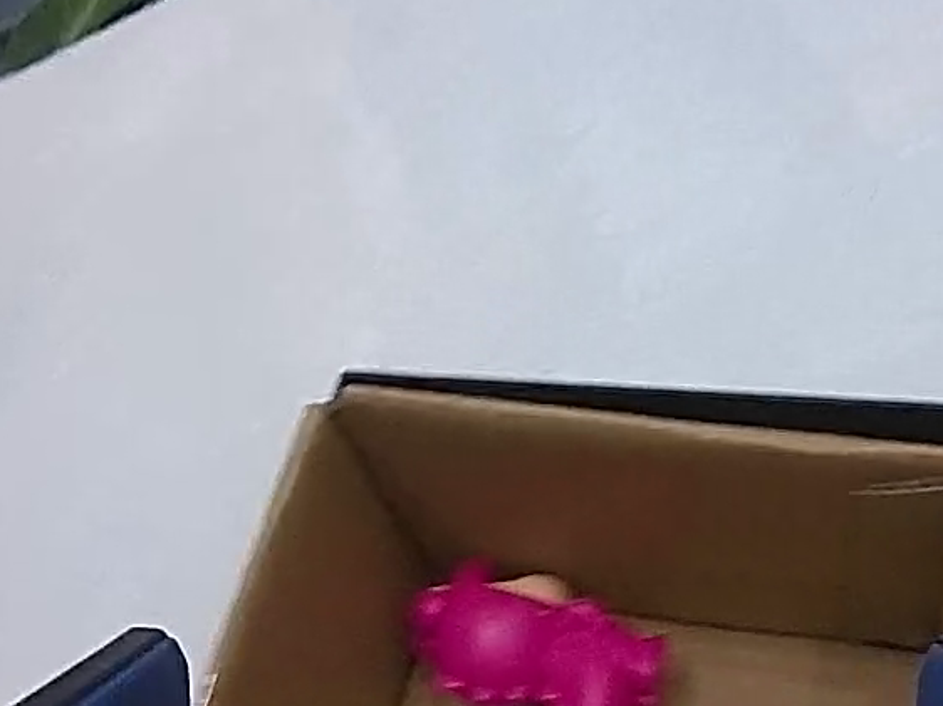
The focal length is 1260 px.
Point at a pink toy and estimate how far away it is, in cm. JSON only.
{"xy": [509, 648], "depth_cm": 29.0}
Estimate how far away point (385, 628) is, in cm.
30.1
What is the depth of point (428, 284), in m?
0.42
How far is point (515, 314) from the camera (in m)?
0.41
